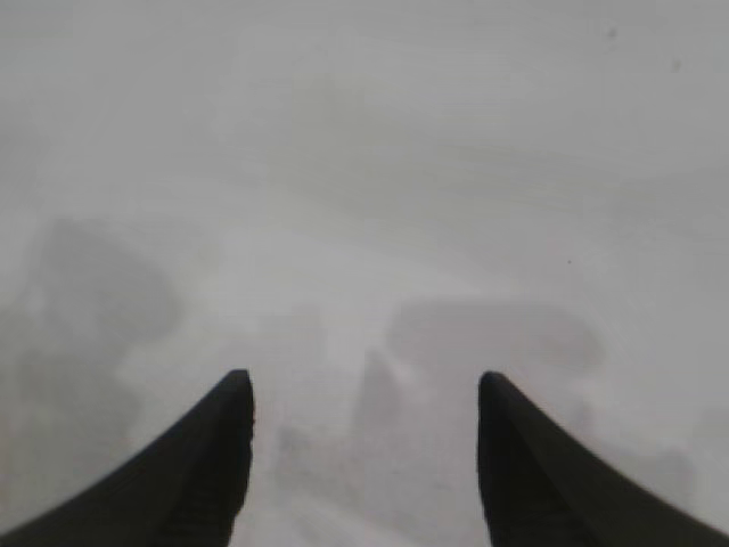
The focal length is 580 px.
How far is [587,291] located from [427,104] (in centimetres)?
12.2

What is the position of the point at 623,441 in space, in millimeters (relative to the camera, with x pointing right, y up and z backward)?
(98, -69, -226)

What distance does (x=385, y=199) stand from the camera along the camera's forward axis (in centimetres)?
29.3

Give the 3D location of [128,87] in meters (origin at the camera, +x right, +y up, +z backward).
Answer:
(-0.137, 0.100, -0.338)

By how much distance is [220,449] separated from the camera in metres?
0.096

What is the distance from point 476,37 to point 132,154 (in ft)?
0.646

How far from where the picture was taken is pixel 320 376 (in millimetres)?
256

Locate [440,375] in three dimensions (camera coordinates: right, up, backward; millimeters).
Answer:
(30, -48, -246)

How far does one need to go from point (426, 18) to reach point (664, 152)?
0.138m

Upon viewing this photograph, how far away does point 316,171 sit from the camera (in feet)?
0.997

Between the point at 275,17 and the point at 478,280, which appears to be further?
the point at 275,17

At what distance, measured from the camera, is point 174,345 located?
279 millimetres

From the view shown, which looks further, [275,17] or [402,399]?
[275,17]

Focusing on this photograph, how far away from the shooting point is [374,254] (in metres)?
0.283

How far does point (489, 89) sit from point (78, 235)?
230 mm

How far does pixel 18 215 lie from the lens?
12.83 inches

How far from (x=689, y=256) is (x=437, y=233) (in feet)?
0.364

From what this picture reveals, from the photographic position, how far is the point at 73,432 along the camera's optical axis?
0.908 feet

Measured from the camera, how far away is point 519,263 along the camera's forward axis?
0.271 meters

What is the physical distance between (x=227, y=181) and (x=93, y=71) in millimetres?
113

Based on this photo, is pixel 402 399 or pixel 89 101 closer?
pixel 402 399
